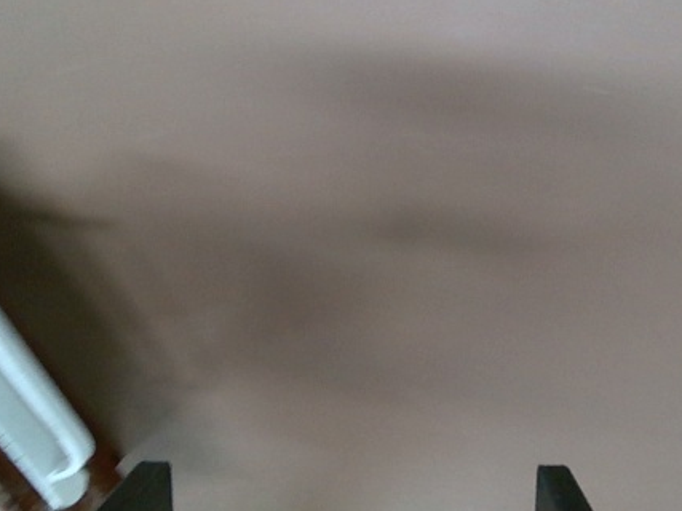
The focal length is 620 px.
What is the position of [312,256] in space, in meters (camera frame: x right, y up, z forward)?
(-0.022, 0.000, 0.507)

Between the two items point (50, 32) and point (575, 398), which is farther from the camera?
point (575, 398)

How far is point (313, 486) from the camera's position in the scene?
0.626 m

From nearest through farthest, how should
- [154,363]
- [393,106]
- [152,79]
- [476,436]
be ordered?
[393,106] → [152,79] → [476,436] → [154,363]

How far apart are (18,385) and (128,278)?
14.9 cm

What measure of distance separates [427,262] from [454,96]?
0.133 m

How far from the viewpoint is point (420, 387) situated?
21.44 inches

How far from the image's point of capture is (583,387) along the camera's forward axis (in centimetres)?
51.2

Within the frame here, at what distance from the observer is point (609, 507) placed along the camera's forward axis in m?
0.565

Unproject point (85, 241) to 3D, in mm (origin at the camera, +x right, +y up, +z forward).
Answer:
(-215, 12, 545)

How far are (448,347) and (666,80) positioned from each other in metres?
0.265

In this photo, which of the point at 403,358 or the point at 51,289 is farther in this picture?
the point at 51,289

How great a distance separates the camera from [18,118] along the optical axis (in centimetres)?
50.4

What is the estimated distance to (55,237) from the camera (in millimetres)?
549

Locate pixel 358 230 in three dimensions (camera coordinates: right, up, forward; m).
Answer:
(0.015, 0.020, 0.488)

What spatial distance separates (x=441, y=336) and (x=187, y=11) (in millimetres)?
315

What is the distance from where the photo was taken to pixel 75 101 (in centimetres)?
48.6

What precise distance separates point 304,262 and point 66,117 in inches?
8.44

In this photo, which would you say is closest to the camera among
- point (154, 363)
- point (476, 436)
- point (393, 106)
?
point (393, 106)

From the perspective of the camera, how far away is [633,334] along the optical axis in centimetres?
48.0

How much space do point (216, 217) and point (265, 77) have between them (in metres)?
0.124

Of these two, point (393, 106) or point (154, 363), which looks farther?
point (154, 363)

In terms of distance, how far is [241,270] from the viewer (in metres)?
0.526
